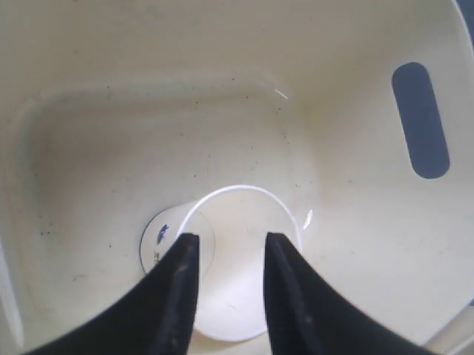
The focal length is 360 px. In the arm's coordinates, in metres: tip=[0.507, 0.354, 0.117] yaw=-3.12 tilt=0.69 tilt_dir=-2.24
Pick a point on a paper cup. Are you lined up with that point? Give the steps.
Paper cup: pixel (238, 291)
Spot straight below the gripper: (133, 238)
Error right in the picture ~ 0.055 m
Error up in the picture ~ -0.030 m
Picture right, in the arm's axes = (cos(yaw), sin(yaw)) = (cos(-3.12), sin(-3.12)) = (-1.000, -0.022)
Picture up, in the arm's axes = (-sin(yaw), cos(yaw)) = (0.022, -1.000)
Move = error right * picture right + error up * picture up = 0.055 * (-1.000, -0.022) + (-0.030) * (0.022, -1.000) = (-0.056, 0.029) m
Goal = tip + move = (0.507, 0.354) + (-0.056, 0.029) = (0.451, 0.383) m
Length of the move = sqrt((-0.056)**2 + 0.029**2) = 0.063 m
Lined up (within 0.02 m)? 0.063 >= 0.02, so no
